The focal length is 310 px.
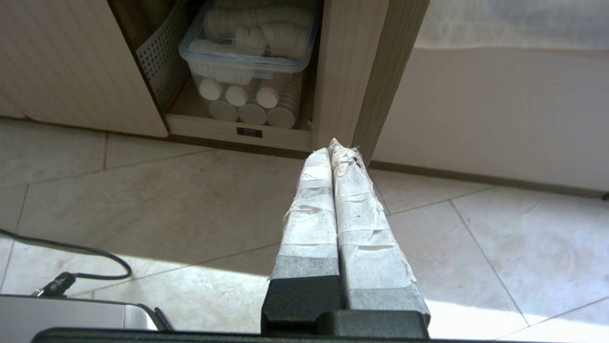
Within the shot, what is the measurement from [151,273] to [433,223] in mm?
722

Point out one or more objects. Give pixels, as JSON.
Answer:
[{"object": "open door", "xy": [376, 72]}]

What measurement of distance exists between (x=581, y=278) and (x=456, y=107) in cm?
55.1

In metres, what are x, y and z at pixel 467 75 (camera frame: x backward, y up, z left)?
(-0.611, 0.199, -0.327)

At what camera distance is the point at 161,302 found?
66.9 cm

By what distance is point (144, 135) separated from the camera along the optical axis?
942mm

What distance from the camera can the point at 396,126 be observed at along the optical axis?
0.751 m

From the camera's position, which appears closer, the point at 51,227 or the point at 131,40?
the point at 131,40

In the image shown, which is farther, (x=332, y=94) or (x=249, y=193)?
(x=249, y=193)

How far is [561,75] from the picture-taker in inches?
23.08

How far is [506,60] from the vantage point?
1.886 feet

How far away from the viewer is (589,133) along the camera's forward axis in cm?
69.0

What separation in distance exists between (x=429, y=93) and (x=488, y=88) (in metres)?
0.118

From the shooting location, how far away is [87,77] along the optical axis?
719 millimetres

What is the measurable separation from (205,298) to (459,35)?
2.443ft

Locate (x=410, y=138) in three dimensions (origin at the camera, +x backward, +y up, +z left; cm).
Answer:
(-78.1, 9.2, -26.6)

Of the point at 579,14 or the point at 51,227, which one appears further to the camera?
the point at 51,227

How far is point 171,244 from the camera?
0.746 m
